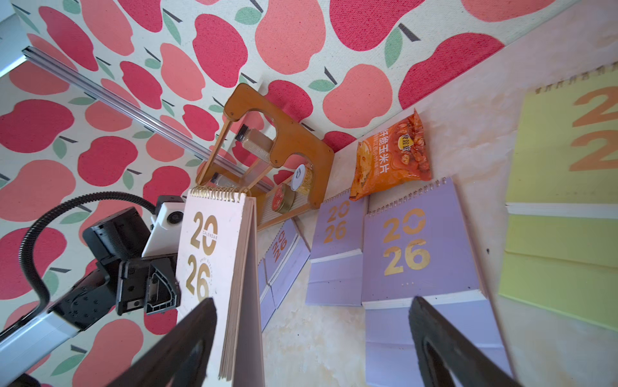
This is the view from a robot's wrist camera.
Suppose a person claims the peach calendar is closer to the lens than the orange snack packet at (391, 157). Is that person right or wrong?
right
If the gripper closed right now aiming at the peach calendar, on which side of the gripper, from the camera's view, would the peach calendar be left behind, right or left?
left
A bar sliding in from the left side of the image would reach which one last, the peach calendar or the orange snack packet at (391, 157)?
the orange snack packet
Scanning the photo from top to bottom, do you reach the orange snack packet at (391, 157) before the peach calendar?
yes
